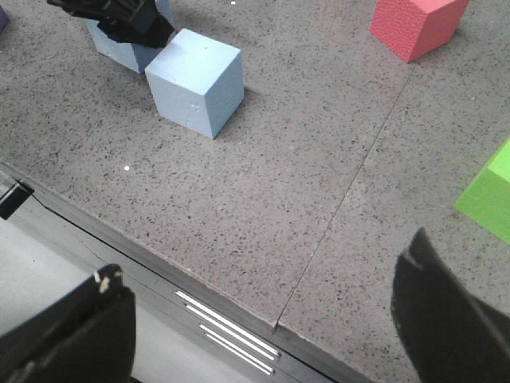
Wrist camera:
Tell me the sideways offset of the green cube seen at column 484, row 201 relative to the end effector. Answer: Right 0.168 meters
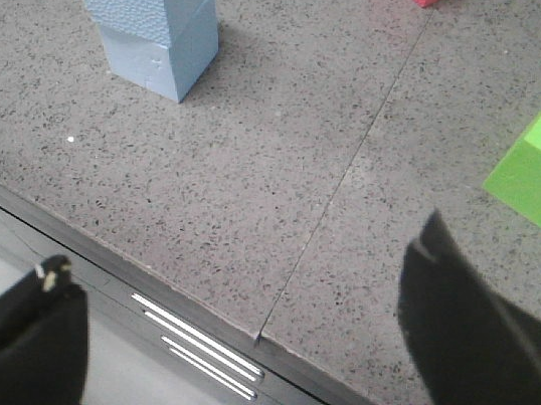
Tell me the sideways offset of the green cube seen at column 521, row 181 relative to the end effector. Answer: Right 0.168 meters
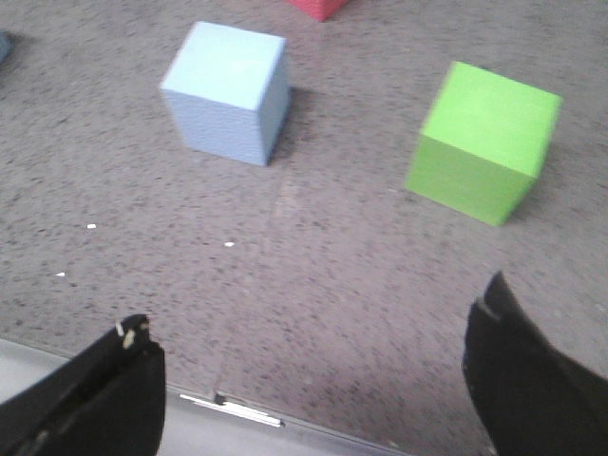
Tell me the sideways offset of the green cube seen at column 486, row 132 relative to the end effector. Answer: Right 0.097 meters
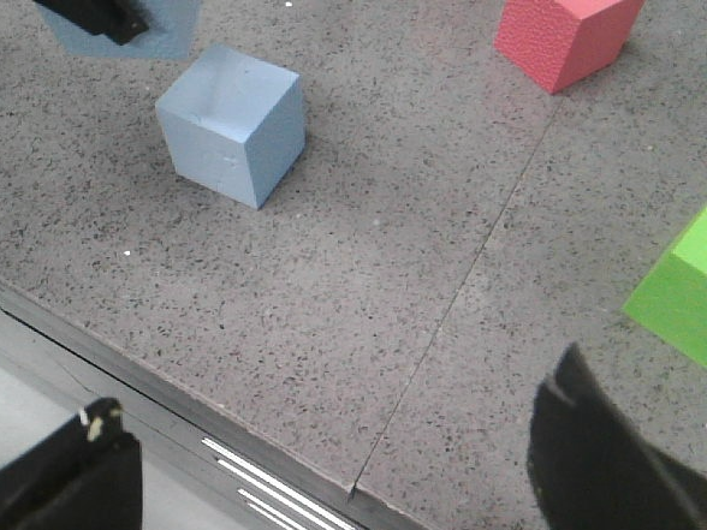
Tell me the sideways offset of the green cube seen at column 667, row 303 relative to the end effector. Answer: Right 0.167 meters
